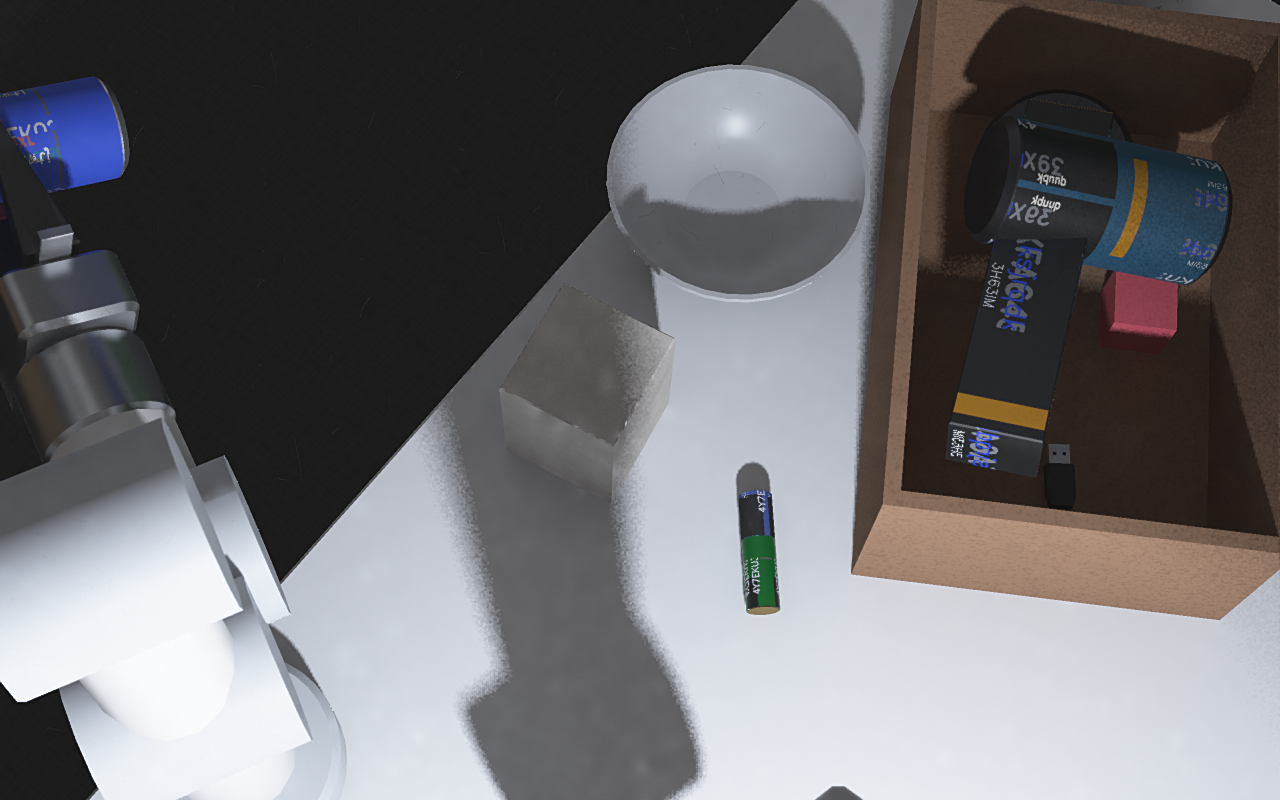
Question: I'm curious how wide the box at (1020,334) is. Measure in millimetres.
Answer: About 45 mm.

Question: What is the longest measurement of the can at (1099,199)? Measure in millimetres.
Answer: About 133 mm.

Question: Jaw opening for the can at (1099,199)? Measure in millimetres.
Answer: About 65 mm.

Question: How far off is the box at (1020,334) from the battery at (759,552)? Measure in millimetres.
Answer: About 186 mm.

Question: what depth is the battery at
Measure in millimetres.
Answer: About 1023 mm.

